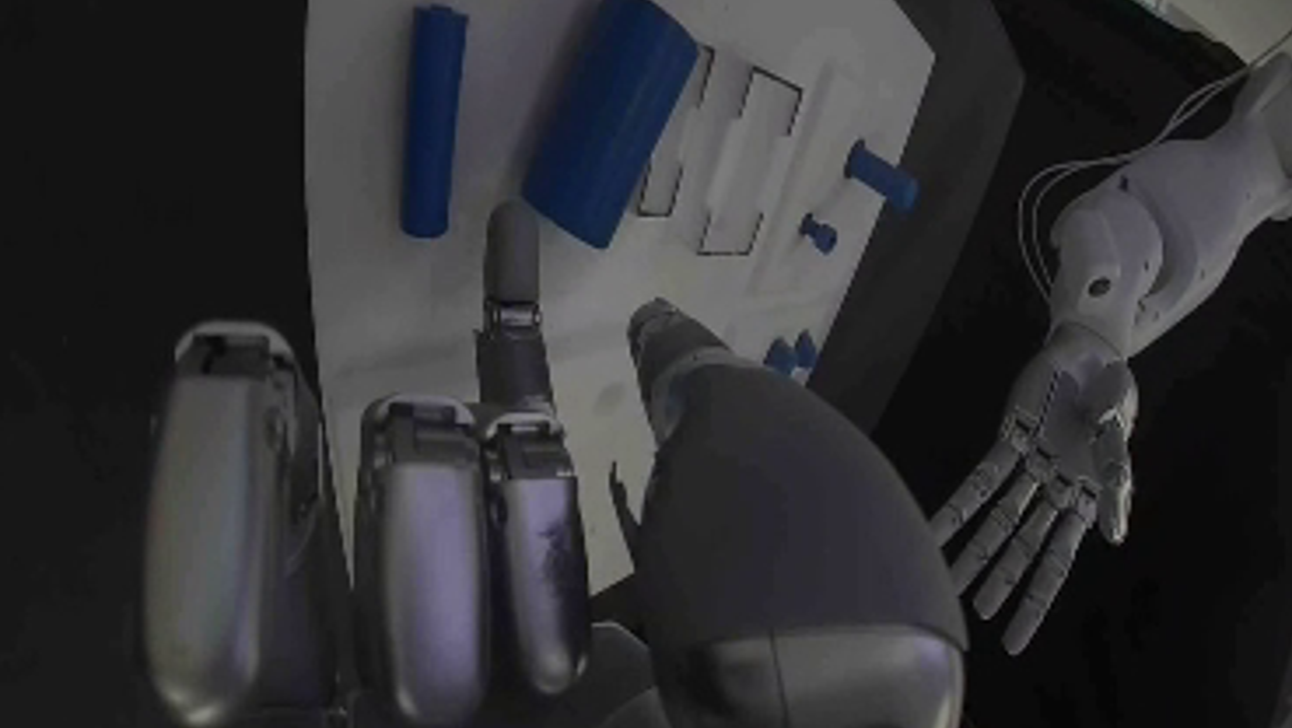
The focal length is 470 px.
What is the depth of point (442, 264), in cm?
14.6
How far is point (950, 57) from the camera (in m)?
0.285
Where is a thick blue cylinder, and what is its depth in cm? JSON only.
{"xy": [631, 71], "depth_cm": 12.1}
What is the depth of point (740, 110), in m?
0.171
